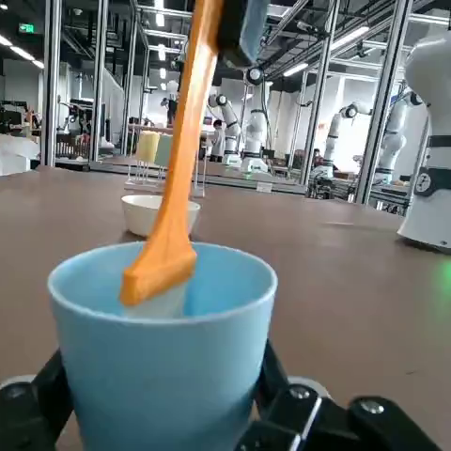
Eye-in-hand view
My hand camera: how far up or down to the orange brush from my aim (centimeters)? Roughly is fine.
It's 4 centimetres up.
